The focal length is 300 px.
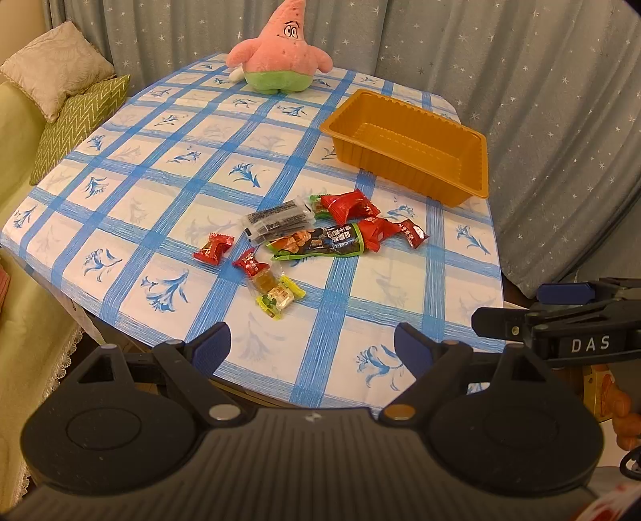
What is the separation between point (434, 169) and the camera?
19.74 inches

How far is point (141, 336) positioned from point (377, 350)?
0.825 ft

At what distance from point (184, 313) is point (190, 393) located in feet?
0.828

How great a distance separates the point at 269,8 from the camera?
0.707 meters

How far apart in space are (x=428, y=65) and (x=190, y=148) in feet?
2.530

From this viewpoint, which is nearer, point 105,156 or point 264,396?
point 264,396

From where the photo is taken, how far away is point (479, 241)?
16.00 inches

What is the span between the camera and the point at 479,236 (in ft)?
1.358

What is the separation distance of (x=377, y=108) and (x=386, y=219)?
30.2 cm

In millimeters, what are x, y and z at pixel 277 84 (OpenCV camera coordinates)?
(-77, -372, 583)

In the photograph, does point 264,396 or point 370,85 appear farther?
point 370,85

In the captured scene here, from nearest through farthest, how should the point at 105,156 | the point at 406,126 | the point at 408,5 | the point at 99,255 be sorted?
the point at 99,255 < the point at 105,156 < the point at 406,126 < the point at 408,5

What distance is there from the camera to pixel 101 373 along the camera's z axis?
0.073 meters

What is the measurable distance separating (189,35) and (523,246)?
1693 mm

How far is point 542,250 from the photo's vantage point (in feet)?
3.623

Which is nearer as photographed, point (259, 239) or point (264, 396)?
point (264, 396)

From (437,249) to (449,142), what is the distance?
27.4 cm

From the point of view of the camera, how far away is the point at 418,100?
72.0 centimetres

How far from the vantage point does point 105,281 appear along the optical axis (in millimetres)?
299

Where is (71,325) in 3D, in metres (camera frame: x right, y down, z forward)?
(-0.866, 0.257, 0.795)

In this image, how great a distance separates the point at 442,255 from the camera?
381mm

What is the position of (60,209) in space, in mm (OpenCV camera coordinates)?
(-410, -71, 354)

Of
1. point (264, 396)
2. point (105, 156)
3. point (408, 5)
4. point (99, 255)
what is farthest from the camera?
point (408, 5)
